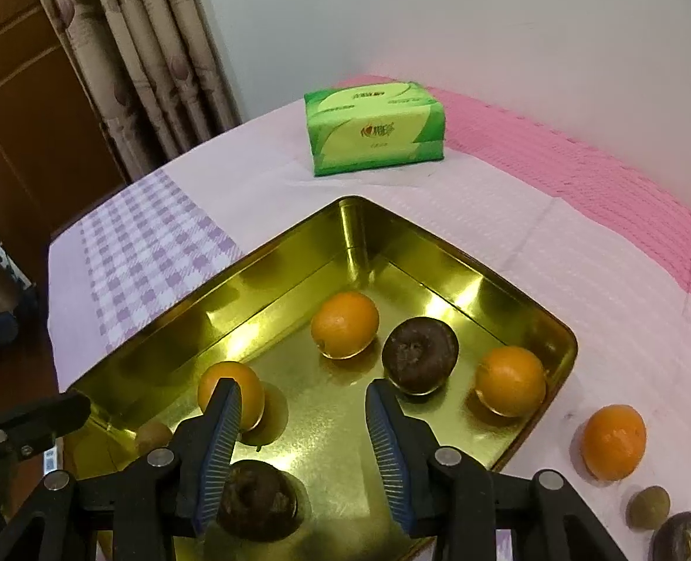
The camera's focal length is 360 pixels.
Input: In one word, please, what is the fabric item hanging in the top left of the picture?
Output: Curtain
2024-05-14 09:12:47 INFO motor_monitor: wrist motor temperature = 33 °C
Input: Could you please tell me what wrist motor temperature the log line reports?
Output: The log line reports a wrist motor temperature of 33 °C.
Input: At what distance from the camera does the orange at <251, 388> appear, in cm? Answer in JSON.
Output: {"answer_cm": 17.4}
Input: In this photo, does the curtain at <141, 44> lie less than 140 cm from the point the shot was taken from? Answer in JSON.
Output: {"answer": true}
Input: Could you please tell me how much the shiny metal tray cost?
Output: Sorry, I can't tell its price.
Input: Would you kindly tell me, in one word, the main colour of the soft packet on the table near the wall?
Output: Green
